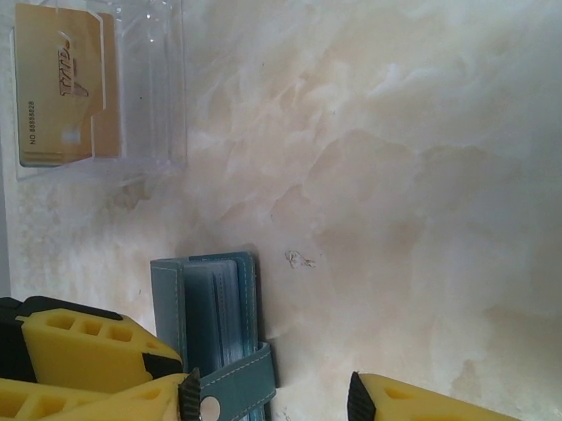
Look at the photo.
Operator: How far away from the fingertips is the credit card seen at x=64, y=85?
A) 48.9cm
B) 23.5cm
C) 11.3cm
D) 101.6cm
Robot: B
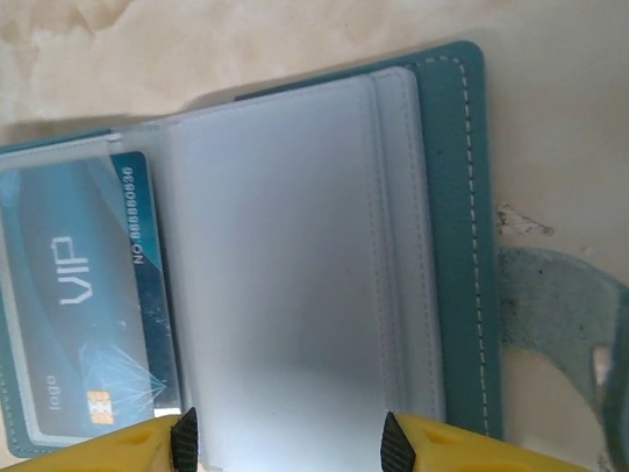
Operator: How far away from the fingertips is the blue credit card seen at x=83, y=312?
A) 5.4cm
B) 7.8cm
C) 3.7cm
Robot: B
